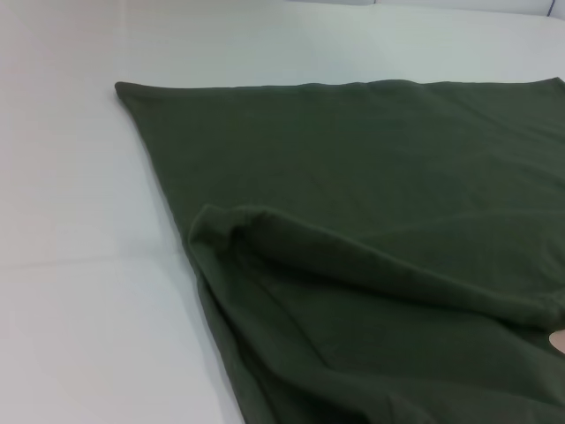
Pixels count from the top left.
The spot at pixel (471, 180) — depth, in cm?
Its depth is about 41.9 centimetres.
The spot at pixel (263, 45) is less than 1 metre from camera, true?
yes
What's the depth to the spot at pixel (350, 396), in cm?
Roughly 23.3 centimetres from the viewpoint.
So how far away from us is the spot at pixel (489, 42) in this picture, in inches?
Depth: 30.8 inches.
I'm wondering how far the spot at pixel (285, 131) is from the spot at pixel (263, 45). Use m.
Estimated: 0.224 metres.
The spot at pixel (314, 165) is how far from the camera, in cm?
Approximately 40.7 centimetres.
